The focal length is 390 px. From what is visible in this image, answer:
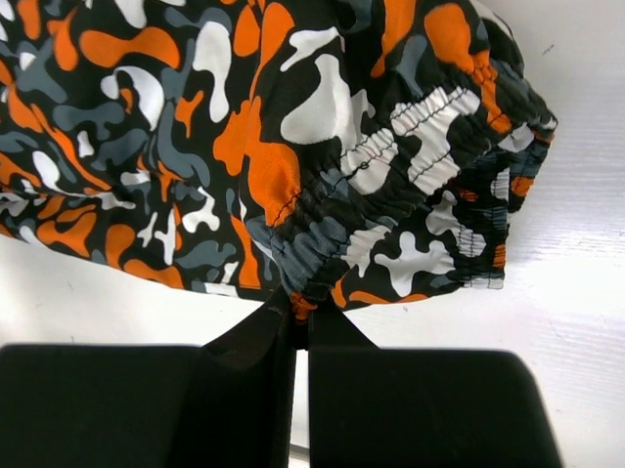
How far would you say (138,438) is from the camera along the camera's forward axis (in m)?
0.030

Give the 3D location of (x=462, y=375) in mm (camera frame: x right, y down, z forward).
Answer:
(13, 12, 32)

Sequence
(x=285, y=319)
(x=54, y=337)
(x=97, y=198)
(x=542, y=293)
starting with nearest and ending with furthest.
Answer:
(x=285, y=319)
(x=542, y=293)
(x=97, y=198)
(x=54, y=337)

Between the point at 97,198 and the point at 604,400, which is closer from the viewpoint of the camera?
the point at 604,400

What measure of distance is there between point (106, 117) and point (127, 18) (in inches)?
2.89

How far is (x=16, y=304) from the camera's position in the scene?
49.0cm

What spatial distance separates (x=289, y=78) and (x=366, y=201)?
0.182ft

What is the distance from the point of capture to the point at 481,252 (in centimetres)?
21.0

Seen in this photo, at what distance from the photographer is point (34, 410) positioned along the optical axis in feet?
0.103

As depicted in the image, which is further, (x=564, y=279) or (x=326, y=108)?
(x=564, y=279)

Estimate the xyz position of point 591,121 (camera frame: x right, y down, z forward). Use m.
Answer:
(0.159, -0.064, 0.212)

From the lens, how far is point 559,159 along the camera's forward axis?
22.5 centimetres

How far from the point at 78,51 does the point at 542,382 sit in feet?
1.318

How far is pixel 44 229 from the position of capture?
337 mm

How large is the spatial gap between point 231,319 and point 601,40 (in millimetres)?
344

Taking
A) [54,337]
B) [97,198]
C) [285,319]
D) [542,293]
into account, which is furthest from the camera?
[54,337]

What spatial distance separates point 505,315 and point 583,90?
0.156 meters

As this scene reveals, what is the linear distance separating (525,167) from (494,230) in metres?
0.037

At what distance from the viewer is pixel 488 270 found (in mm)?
210

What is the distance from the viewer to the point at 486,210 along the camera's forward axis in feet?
0.665

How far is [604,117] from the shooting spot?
209 millimetres

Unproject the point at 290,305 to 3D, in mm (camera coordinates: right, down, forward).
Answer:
(-6, 20, 109)
